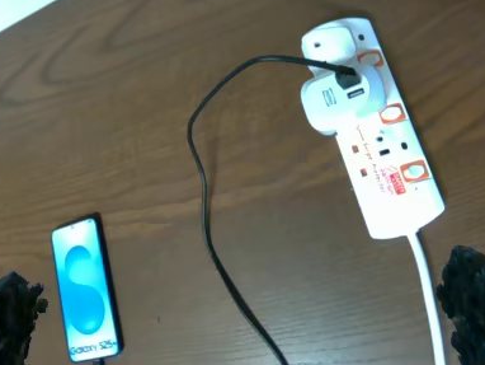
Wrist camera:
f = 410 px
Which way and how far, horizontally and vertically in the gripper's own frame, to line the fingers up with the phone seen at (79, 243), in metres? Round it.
Shift 0.17 m left and 0.24 m down.
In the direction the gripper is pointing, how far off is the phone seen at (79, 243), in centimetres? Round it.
Estimated 33 cm.
